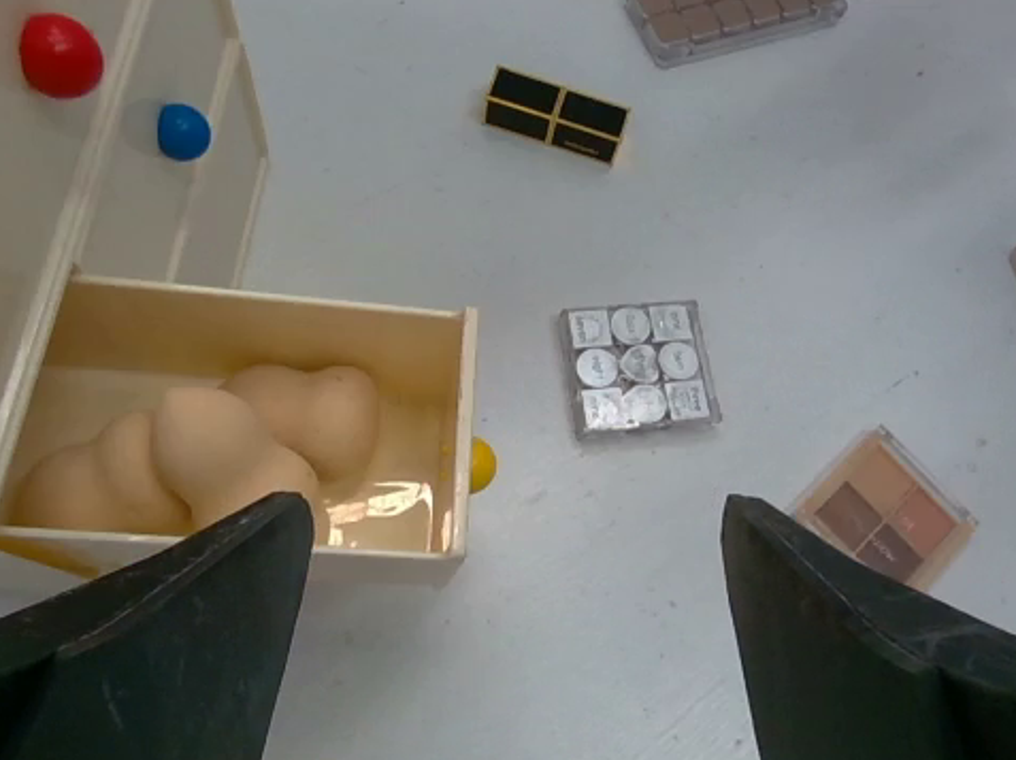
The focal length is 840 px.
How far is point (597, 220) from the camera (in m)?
0.439
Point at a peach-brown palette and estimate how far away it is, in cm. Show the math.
Pixel: (872, 507)
Edge pixels: (833, 465), (940, 572)
Size in the image = sqrt((940 - 833)^2 + (572 - 465)^2) = 151 px
Real size ≈ 7.1 cm
Distance from the camera = focal length * real size / size in the image = 840 * 7.1 / 151 = 39.5 cm
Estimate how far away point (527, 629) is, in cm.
36.9
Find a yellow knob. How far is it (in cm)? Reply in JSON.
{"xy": [488, 456], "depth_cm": 26.8}
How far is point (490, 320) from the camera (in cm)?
41.2
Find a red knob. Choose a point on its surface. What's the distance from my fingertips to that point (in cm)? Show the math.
Where the fingertips would meet: pixel (512, 515), depth ≈ 14.9 cm
Red knob: pixel (58, 52), depth ≈ 19.2 cm
Forward = object depth - fingertip depth = 19.2 - 14.9 = 4.3 cm
Right of the fingertips ≈ -10.7 cm
Down from the fingertips ≈ -10.2 cm
Straight-line distance = sqrt(forward^2 + right^2 + down^2) = sqrt(4.3^2 + (-10.7)^2 + (-10.2)^2) = 15.4 cm
